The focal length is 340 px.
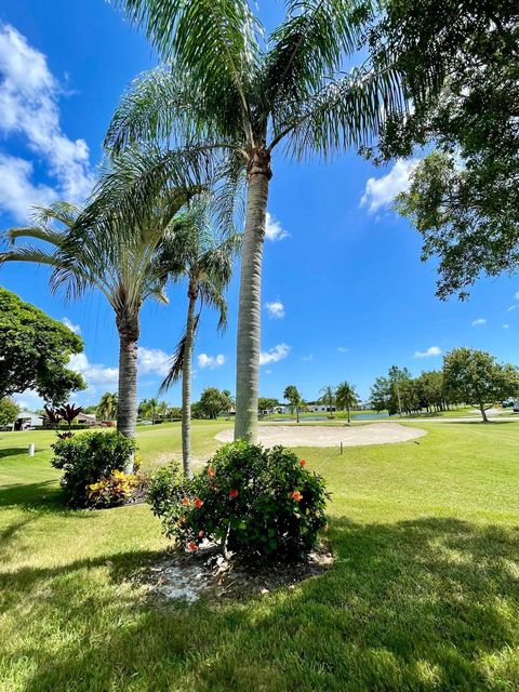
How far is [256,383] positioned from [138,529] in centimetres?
355

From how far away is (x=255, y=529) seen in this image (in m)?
3.54

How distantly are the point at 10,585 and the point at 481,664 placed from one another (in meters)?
4.45

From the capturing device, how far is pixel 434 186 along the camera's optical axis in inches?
258

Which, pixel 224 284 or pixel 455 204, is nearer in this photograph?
pixel 455 204

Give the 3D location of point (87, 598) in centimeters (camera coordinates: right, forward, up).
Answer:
(-169, 333, -248)

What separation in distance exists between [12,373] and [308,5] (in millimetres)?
18726

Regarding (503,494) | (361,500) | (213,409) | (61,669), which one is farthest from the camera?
(213,409)

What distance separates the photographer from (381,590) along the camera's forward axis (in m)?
3.25

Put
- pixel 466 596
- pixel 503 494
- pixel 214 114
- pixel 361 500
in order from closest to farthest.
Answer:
pixel 466 596, pixel 214 114, pixel 361 500, pixel 503 494

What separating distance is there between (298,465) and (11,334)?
1695 centimetres

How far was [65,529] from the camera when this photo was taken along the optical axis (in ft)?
20.2

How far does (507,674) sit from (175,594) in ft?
9.11

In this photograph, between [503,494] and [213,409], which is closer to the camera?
[503,494]

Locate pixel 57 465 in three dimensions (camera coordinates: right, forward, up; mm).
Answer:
(-4982, 8367, -2952)

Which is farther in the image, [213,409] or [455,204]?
[213,409]

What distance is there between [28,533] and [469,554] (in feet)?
22.4

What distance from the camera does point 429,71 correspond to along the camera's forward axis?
16.2 ft

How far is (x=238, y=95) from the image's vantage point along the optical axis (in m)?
5.32

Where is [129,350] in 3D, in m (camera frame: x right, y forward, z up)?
(-3.48, 9.04, -0.13)

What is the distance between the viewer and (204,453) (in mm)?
18641

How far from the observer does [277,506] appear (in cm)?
361

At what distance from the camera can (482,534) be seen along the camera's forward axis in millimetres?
5082
